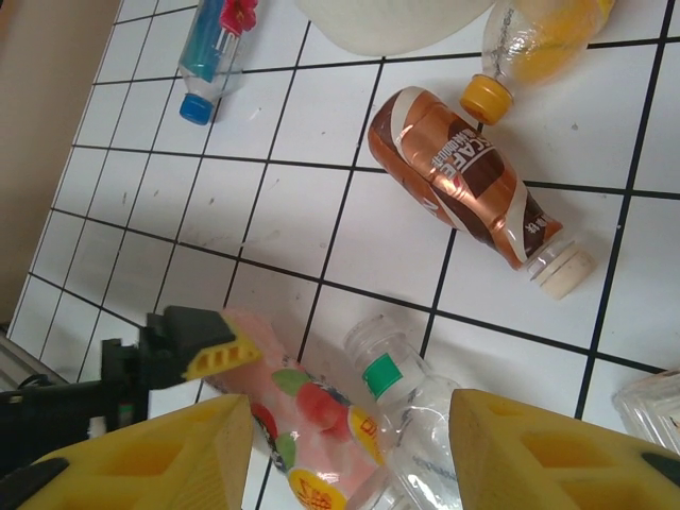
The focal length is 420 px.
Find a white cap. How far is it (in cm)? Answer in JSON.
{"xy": [572, 266], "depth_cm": 23.1}
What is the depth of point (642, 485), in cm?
5.6
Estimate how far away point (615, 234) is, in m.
0.25
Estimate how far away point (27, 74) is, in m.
0.62
